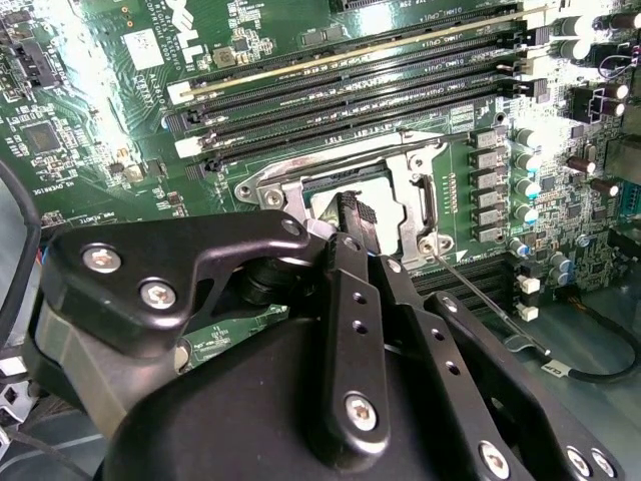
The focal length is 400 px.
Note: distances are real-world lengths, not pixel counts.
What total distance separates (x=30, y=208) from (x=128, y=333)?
135 millimetres

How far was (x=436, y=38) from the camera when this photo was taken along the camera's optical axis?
0.546 feet

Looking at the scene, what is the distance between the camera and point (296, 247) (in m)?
0.115

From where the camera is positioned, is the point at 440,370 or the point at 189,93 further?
the point at 189,93

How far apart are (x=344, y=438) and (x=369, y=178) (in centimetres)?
13.8

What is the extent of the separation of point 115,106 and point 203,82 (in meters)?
0.038

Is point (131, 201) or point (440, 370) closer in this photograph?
point (440, 370)

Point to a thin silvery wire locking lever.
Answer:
[495, 308]

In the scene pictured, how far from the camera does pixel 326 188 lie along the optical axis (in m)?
0.184

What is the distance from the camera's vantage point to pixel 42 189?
17.2 cm

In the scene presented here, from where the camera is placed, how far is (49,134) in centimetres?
16.3

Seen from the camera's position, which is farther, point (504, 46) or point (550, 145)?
point (550, 145)

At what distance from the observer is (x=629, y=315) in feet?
0.744

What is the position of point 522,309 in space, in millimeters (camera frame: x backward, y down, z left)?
(-222, 40, -115)

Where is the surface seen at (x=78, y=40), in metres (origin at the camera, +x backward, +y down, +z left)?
(-0.150, -0.075, 0.092)

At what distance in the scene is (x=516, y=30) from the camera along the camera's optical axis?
16.5cm

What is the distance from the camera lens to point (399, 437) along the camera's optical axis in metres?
0.073

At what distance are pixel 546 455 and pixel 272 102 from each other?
0.492 ft
